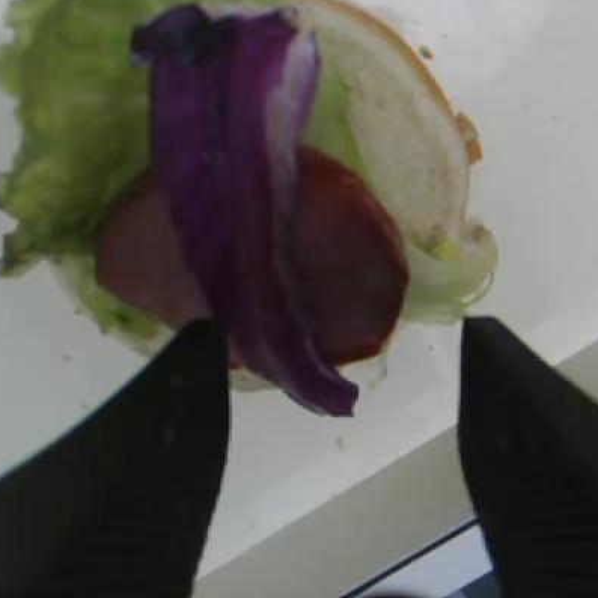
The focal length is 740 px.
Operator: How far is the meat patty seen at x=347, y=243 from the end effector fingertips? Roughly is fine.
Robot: ~0.02 m
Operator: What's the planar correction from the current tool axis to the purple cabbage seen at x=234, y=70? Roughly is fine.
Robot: left by 0.02 m, up by 0.05 m
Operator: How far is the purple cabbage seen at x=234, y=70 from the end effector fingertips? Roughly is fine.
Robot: ~0.05 m
